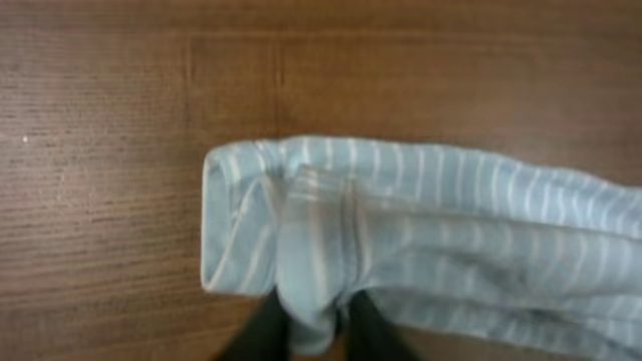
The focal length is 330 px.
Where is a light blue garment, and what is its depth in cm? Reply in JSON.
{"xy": [485, 241], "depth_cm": 13.7}
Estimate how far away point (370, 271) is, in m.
0.121
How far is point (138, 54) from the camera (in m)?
0.127
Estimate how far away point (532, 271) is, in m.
0.141
